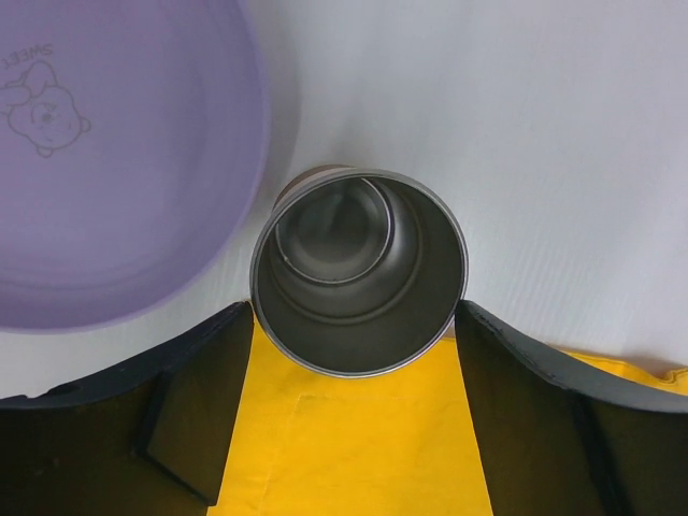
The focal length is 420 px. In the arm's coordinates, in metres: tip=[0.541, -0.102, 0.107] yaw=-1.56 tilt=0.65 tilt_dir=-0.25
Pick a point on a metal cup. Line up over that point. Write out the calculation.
Metal cup: at (359, 266)
Spot straight below the gripper: (333, 275)
Offset right in the picture ≈ 0.012 m
Offset up in the picture ≈ 0.004 m
Picture right, in the arm's axes = (cos(yaw), sin(yaw)) = (cos(-1.56), sin(-1.56)) = (0.011, -1.000)
Picture up, in the arm's axes = (-sin(yaw), cos(yaw)) = (1.000, 0.011)
Move = offset right × picture right + offset up × picture up = 0.012 × (0.011, -1.000) + 0.004 × (1.000, 0.011) = (0.004, -0.012) m
Target = tip + move = (0.541, -0.102) + (0.004, -0.012) = (0.545, -0.114) m
Distance to move = √(0.004² + (-0.012)²) = 0.013 m
Lined up before moving (within 0.02 m)? 0.013 < 0.02, so yes
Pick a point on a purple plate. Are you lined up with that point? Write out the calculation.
Purple plate: at (134, 99)
Spot straight below the gripper: (333, 275)
Offset right in the picture ≈ -0.084 m
Offset up in the picture ≈ 0.079 m
Picture right, in the arm's axes = (cos(yaw), sin(yaw)) = (cos(-1.56), sin(-1.56)) = (0.011, -1.000)
Picture up, in the arm's axes = (-sin(yaw), cos(yaw)) = (1.000, 0.011)
Move = offset right × picture right + offset up × picture up = -0.084 × (0.011, -1.000) + 0.079 × (1.000, 0.011) = (0.078, 0.085) m
Target = tip + move = (0.541, -0.102) + (0.078, 0.085) = (0.619, -0.017) m
Distance to move = √(0.078² + 0.085²) = 0.115 m
Lined up (within 0.02 m)? 0.115 ≥ 0.02, so no
